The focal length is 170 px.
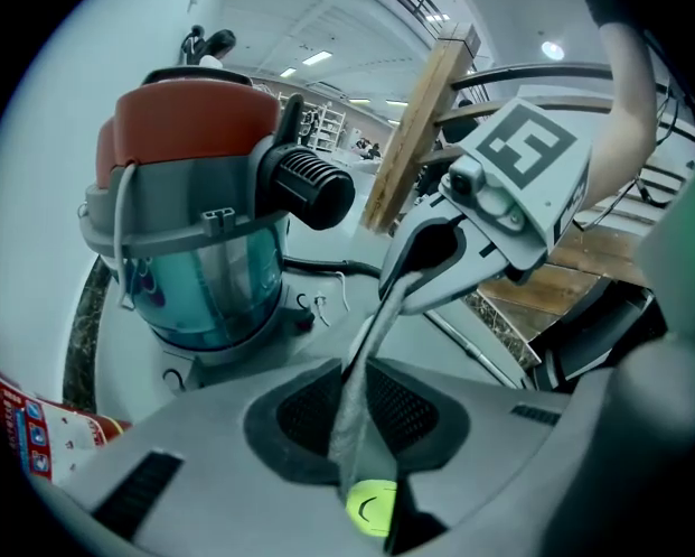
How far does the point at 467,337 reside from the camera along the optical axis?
586 millimetres

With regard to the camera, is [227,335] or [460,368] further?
[460,368]

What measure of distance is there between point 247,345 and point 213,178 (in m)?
0.284

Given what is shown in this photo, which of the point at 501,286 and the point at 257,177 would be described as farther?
the point at 501,286

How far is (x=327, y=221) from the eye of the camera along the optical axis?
0.420 ft

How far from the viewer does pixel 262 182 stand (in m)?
0.122

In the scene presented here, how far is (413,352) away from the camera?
18.76 inches

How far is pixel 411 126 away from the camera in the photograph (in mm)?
623

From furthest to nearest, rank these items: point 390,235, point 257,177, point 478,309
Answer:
point 390,235
point 478,309
point 257,177

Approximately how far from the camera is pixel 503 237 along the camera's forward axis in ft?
0.304

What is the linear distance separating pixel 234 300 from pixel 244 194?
5.86 inches

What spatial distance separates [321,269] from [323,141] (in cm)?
622.9

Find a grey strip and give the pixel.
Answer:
(371,341)

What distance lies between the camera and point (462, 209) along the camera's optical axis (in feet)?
0.388

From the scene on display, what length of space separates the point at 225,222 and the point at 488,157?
8.09 inches

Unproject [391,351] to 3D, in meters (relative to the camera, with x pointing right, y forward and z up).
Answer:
(0.125, 0.456, -0.210)

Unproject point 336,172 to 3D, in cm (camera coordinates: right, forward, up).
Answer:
(-0.8, 10.6, 7.4)

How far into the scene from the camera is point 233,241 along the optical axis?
0.516ft
